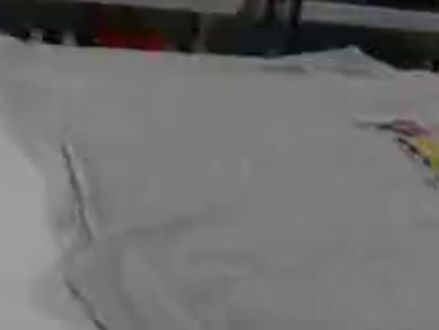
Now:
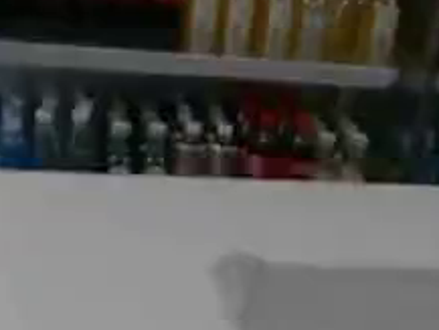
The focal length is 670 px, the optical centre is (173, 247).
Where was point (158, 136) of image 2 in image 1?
hidden
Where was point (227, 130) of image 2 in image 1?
hidden
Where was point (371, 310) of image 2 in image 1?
[110, 141]
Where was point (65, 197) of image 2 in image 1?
out of view
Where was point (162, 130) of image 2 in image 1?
hidden
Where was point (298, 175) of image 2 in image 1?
hidden
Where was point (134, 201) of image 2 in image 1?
out of view
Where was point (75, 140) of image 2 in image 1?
out of view
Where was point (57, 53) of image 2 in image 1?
out of view
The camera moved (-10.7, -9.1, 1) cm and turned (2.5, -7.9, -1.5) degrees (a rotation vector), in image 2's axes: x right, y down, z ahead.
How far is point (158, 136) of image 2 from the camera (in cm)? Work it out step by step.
Match in image 1: hidden, so can't triangulate
Depth: about 136.5 cm
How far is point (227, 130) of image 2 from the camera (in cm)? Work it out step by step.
Match in image 1: hidden, so can't triangulate
Depth: about 138.1 cm
